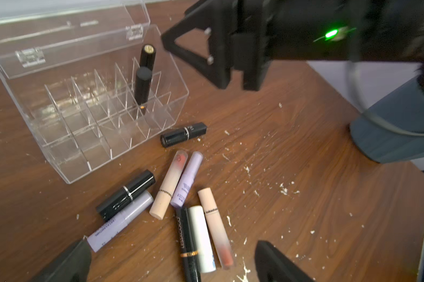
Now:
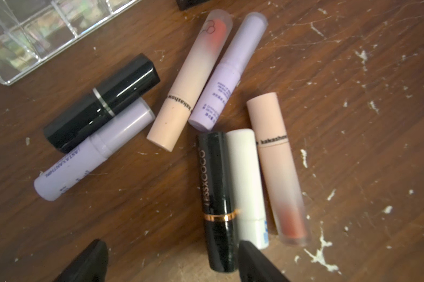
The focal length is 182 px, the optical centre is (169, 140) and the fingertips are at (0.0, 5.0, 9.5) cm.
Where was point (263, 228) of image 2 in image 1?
[212, 259]
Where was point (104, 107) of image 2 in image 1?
[129, 196]
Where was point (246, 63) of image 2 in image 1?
[195, 173]
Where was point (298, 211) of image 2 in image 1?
[228, 249]
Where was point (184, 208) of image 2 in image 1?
[169, 254]
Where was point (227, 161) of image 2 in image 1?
[190, 223]
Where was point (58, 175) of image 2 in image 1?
[102, 235]
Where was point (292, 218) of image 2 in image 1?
[226, 254]
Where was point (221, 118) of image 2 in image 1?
[186, 200]
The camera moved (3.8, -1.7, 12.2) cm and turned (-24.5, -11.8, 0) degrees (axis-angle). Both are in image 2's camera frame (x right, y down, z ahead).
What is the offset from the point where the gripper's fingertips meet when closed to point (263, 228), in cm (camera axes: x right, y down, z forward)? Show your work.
Same point in image 1: (212, 259)
Lens distortion: small, but non-square pixels can throw off triangulation
Depth by eye ≈ 11.2 cm
Right of the camera ≈ 5.8 cm
Down from the camera ≈ 5.0 cm
Offset = (right, down, depth) − fingertips = (5.8, 5.0, 11.2) − (0.0, 5.0, 9.5) = (5.8, 0.0, 1.7) cm
If I closed now, would that point be between the fingertips? no
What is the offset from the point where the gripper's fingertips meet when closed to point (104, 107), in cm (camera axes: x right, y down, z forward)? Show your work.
Same point in image 1: (129, 196)
Lens distortion: small
With the camera's turn undone = (129, 196) rotated by (24.5, 11.8, 0) degrees = (168, 116)
Parallax in x = 168 − 104 = 64 px
Pixels from centre = 168 − 169 = -1 px
Depth = (focal length × move right − pixels from centre × move ahead) / parallax = (182 × 3.8 − (-1) × 12.2) / 64 = (691.6 − (-12.2)) / 64 = 703.8 / 64 = 11.0 cm
Right of the camera = (x − centre x) × depth / focal length = (104 − 169) × 11.0 / 182 = -3.9 cm
Down from the camera = (y − centre y) × depth / focal length = (107 − 140) × 11.0 / 182 = -2.0 cm
Offset = (right, down, depth) − fingertips = (-3.9, -2.0, 11.0) − (0.0, 5.0, 9.5) = (-3.9, -7.0, 1.5) cm
If I closed now, would that point be between the fingertips? no
